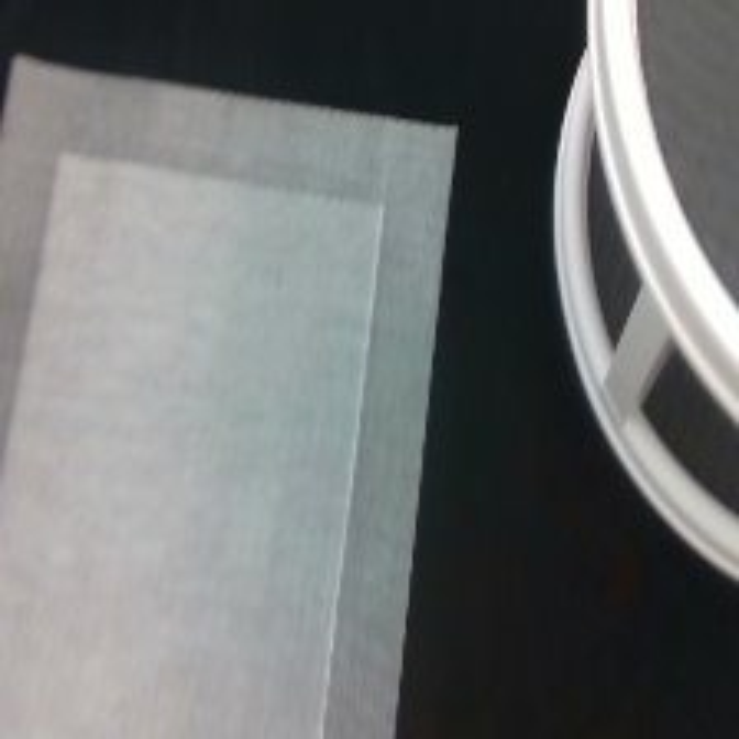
Question: Can you tell how far point (654, 334) is from the camera (centimeters)? Leave out the unit.
Answer: 36

Question: What's the depth to point (249, 87) (centimeters)? Leave out the unit.
Answer: 56

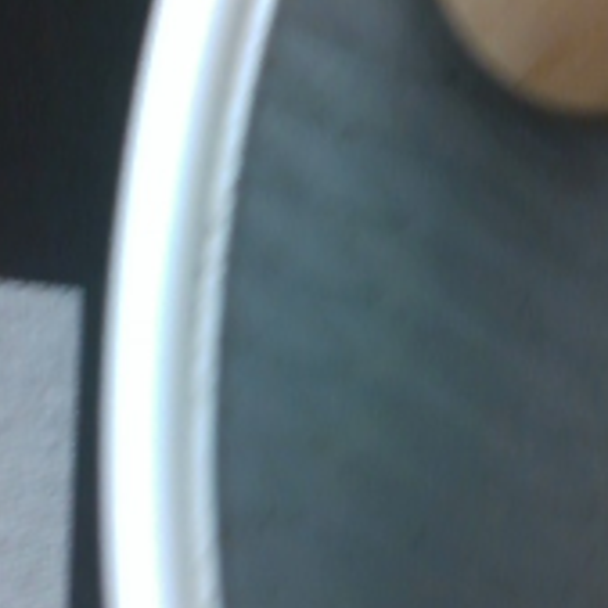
Question: Can you tell how far point (404, 577) is from the camera (centimeters)? Leave out the unit.
Answer: 15

Question: What's the depth to point (401, 519) (centimeters)? Leave out the unit.
Answer: 15

